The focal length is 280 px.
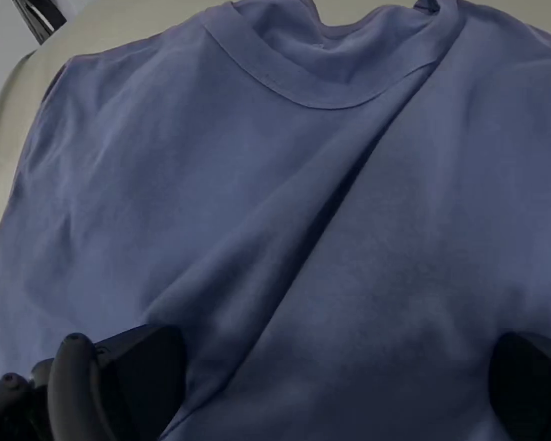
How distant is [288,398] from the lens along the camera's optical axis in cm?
7.6

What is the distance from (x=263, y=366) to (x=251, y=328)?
0.012m

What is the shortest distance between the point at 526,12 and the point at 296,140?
0.653 ft

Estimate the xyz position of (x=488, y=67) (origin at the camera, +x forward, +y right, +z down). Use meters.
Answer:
(0.079, 0.081, -0.061)

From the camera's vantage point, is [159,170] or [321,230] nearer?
[321,230]

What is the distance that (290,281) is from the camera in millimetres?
85

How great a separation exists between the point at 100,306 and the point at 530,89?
19.7cm

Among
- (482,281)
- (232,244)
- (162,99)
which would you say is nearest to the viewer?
(482,281)

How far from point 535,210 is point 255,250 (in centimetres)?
9.2

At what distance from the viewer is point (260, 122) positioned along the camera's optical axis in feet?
0.330

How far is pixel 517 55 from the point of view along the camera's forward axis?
0.250 feet

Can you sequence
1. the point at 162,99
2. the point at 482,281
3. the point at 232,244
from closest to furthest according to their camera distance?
the point at 482,281, the point at 232,244, the point at 162,99

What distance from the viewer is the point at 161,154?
0.354 feet

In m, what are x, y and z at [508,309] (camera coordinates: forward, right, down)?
(0.062, 0.067, 0.029)

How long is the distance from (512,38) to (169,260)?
17.2 cm

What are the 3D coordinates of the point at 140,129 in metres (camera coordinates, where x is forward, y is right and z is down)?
(0.113, -0.060, -0.038)

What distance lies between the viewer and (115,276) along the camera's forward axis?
0.104 m

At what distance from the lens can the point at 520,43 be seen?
0.250 ft

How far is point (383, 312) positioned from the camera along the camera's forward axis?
0.072 m

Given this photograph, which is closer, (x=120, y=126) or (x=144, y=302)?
(x=144, y=302)

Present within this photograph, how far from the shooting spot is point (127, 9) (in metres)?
0.190

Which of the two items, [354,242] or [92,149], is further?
[92,149]

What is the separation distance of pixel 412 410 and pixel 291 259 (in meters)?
0.060
